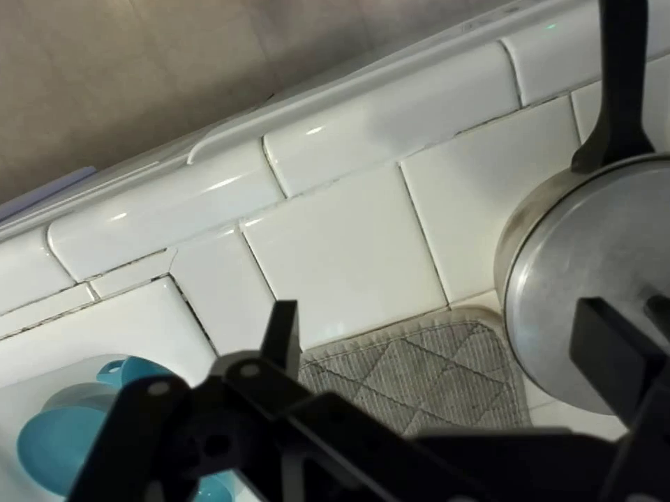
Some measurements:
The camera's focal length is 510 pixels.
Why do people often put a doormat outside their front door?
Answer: It lets people wipe dirt off their shoes before going inside.
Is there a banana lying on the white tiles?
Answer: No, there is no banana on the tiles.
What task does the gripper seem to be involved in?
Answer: It seems to be handling kitchen items on a tiled counter beside a sink, though the exact task isn't clear.
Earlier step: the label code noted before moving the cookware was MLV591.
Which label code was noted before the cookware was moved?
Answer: MLV591
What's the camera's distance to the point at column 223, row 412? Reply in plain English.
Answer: About 11.1 centimetres.
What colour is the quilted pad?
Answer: Grey
